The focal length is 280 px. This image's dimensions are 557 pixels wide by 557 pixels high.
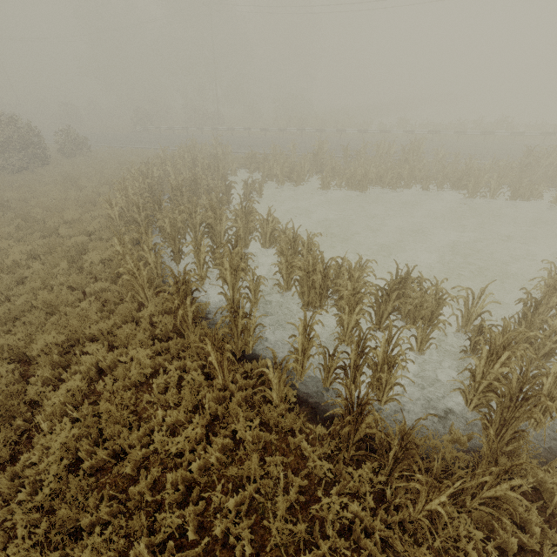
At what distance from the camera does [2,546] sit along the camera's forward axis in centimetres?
378

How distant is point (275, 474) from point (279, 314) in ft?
13.4

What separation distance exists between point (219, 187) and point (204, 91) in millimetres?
33981

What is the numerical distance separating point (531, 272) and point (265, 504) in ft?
35.9

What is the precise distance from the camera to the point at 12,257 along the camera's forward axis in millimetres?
9195

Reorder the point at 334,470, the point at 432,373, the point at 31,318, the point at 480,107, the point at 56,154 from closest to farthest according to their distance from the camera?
the point at 334,470
the point at 432,373
the point at 31,318
the point at 56,154
the point at 480,107

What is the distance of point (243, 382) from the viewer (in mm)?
5375

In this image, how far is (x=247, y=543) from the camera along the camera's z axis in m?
3.64

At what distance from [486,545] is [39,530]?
5668mm

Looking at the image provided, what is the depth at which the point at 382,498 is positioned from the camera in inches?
161

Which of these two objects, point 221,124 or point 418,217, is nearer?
point 418,217

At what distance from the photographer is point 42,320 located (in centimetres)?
707

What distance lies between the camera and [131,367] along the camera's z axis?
228 inches

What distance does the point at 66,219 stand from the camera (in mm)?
12312

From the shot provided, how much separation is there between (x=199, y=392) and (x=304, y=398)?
6.80 feet

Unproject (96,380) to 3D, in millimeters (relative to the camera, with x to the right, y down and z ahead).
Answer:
(-3880, 2176, 5926)

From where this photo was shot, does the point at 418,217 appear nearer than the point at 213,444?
No

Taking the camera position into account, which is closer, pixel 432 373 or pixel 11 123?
pixel 432 373

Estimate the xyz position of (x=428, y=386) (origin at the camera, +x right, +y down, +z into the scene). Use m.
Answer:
(3.15, 2.28, 5.85)

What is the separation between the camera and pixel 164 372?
6.05 m

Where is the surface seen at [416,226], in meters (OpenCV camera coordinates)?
(6.34, -2.38, 12.80)

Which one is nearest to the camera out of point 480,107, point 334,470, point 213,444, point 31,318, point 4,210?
point 334,470
